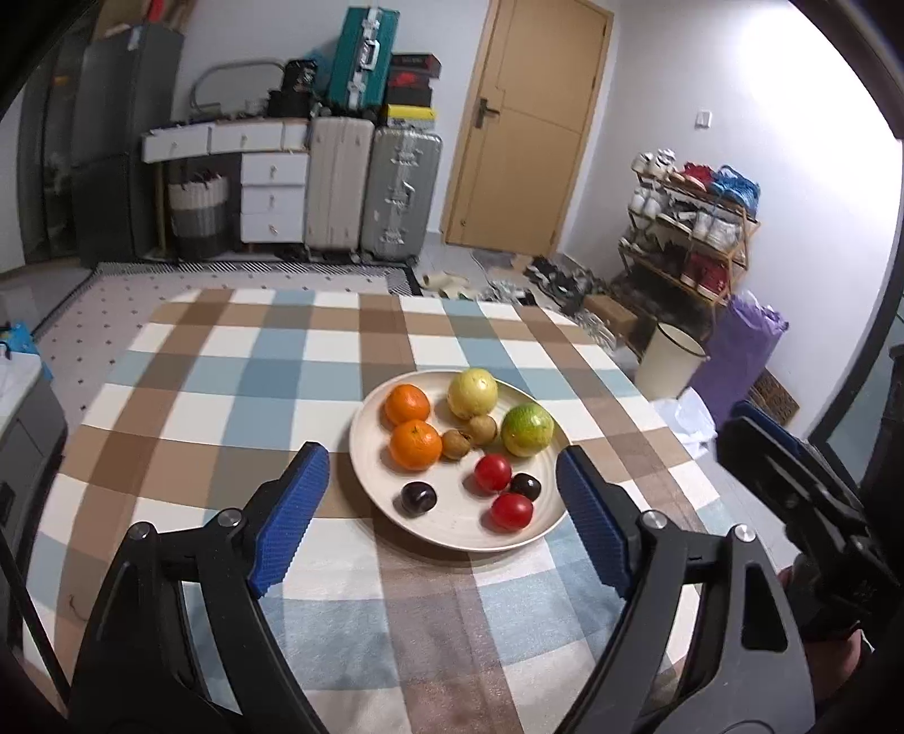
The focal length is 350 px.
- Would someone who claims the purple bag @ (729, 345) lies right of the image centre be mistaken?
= no
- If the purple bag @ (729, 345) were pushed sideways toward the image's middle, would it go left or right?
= left
